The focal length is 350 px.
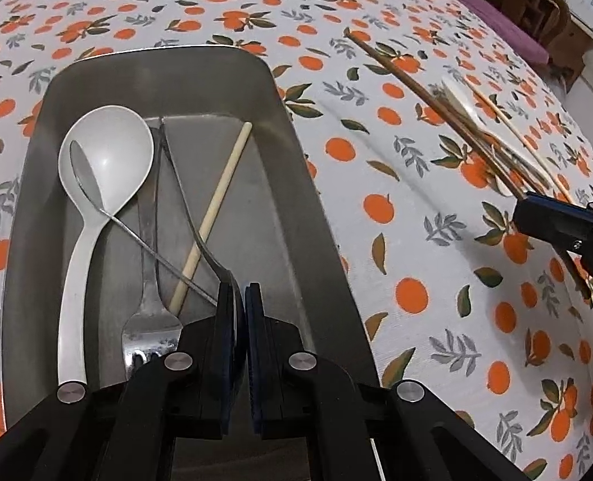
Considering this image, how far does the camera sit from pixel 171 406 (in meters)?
0.070

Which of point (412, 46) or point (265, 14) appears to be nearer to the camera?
point (265, 14)

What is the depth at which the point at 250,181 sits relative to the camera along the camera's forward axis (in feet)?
0.635

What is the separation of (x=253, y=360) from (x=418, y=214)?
164 mm

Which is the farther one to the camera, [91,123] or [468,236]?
[468,236]

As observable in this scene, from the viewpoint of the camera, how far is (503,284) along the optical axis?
20.5 centimetres

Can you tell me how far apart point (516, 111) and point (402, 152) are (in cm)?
22.7

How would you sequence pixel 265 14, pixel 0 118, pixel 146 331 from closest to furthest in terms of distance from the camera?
pixel 146 331 → pixel 0 118 → pixel 265 14

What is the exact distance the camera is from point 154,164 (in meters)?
0.183

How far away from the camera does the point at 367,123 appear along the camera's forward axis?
0.810 feet

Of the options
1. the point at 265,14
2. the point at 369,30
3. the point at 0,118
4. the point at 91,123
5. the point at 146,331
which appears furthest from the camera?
the point at 369,30

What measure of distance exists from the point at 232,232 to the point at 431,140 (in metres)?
0.180

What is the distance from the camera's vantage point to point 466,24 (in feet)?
1.502

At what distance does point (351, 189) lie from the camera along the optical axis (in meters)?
0.211

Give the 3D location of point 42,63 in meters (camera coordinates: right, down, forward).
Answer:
(-0.217, -0.153, 0.211)

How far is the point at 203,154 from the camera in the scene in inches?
7.64

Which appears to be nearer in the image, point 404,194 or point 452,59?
point 404,194

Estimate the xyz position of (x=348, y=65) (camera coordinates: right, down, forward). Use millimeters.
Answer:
(52, -155, 282)

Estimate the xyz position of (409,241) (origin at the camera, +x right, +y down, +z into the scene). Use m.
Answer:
(0.069, 0.002, 0.203)

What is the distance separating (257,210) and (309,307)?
60mm

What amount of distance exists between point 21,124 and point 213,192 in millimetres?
159

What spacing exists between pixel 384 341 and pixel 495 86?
0.359m

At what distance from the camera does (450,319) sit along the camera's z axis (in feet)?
0.602
